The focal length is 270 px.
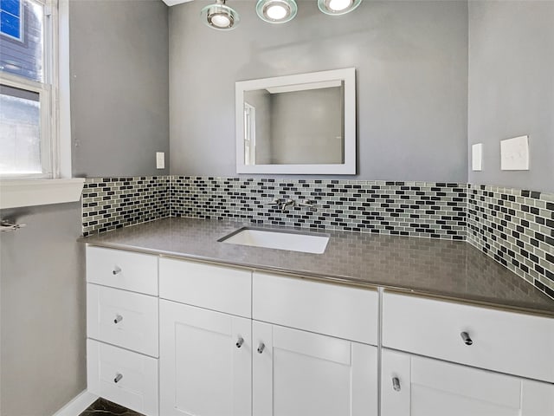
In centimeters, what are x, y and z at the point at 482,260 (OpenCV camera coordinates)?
(81, 21, 108)

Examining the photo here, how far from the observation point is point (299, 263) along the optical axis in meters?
1.03

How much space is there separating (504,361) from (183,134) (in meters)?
2.01

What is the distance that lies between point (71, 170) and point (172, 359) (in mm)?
1027

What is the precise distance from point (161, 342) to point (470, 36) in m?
2.01

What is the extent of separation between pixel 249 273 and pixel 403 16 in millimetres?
1489

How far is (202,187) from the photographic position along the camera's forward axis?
191 cm

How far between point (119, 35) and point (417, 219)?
1.96m

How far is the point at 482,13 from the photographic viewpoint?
3.79ft

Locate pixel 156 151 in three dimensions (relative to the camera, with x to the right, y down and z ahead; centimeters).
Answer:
(-83, -39, 187)

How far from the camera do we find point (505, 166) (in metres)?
0.98

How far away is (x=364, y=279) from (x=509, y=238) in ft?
1.78

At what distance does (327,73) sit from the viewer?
153 cm

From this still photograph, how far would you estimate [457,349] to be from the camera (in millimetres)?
811

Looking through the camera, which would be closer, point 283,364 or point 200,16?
point 283,364

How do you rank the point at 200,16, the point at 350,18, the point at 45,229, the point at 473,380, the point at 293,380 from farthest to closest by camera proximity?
the point at 200,16
the point at 350,18
the point at 45,229
the point at 293,380
the point at 473,380

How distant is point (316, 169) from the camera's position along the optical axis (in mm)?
1580

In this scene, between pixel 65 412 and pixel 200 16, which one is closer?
pixel 65 412

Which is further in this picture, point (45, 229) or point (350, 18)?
point (350, 18)

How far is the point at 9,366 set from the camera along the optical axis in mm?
1146

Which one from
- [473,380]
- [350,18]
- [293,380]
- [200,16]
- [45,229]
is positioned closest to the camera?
[473,380]

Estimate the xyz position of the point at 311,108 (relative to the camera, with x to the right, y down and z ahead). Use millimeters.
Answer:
(197, -571, 1575)

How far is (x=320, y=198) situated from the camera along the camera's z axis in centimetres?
160
